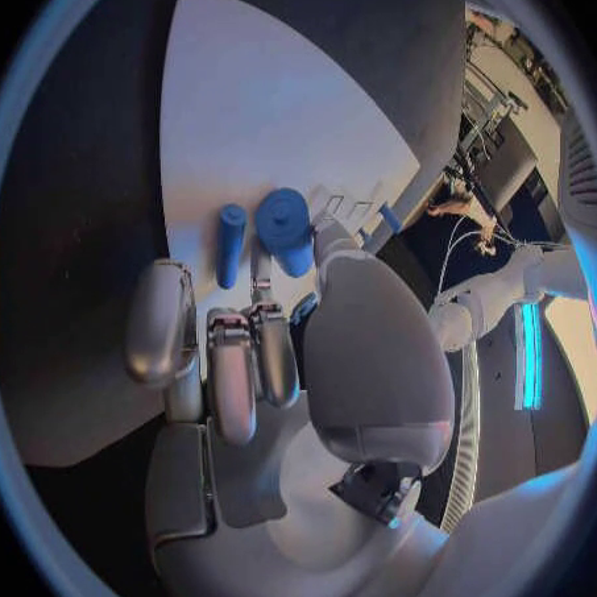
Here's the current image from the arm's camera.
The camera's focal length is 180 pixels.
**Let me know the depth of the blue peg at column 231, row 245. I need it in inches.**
It's 3.5in away.

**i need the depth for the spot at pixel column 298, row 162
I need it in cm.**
Estimated at 9.7cm.

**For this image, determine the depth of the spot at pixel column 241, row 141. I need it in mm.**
Around 66mm.

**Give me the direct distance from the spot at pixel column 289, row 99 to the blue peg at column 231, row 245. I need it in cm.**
Somewhere around 6.7cm.

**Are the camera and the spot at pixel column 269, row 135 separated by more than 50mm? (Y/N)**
Y

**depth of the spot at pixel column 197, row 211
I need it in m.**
Close to 0.076m.

